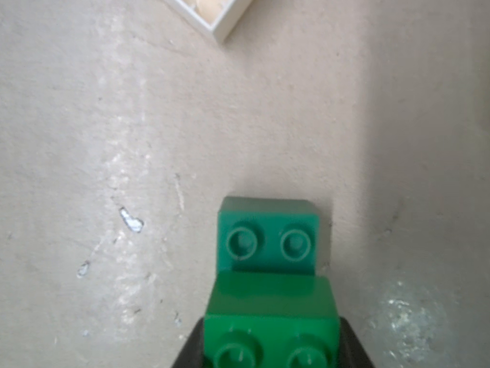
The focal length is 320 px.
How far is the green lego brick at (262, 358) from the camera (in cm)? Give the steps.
Actual size ≈ 3.2 cm
Edges: (204, 355), (335, 362)
Apparent size = √((335 − 204)² + (362 − 355)²) = 131 px
Depth = focal length × actual size ÷ apparent size = 320 × 3.2 ÷ 131 = 7.8 cm
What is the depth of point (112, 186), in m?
0.114
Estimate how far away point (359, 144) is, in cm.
11.8
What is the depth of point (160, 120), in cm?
11.3
